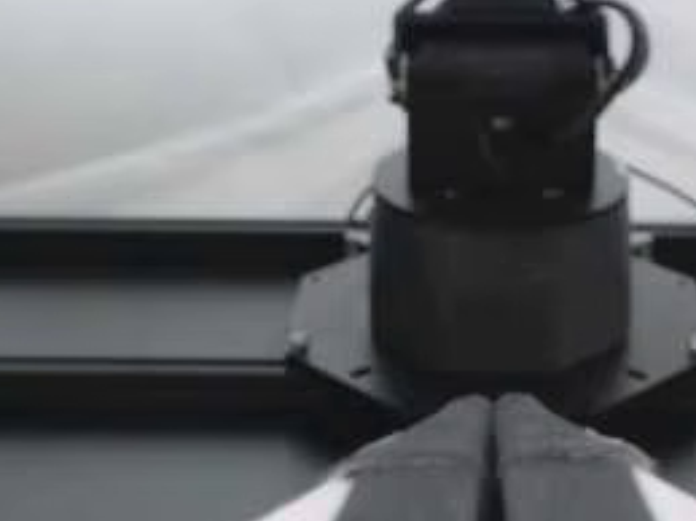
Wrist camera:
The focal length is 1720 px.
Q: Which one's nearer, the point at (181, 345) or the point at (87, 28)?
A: the point at (181, 345)
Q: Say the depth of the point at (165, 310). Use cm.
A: 90.8cm
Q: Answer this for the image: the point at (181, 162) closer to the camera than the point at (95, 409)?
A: no
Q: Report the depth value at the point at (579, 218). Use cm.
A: 74.5cm
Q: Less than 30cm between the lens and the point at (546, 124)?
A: no
